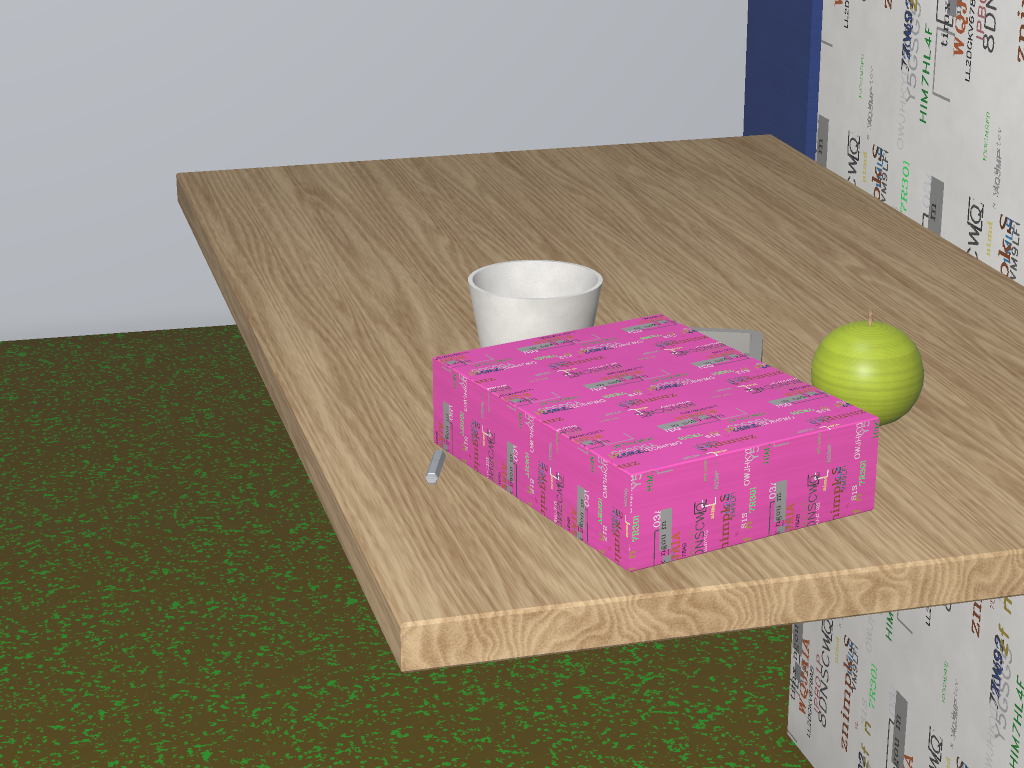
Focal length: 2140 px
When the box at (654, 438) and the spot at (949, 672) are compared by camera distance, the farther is the spot at (949, 672).
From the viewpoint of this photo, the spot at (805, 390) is 1.31 m away.
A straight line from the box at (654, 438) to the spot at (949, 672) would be 0.90 m long.
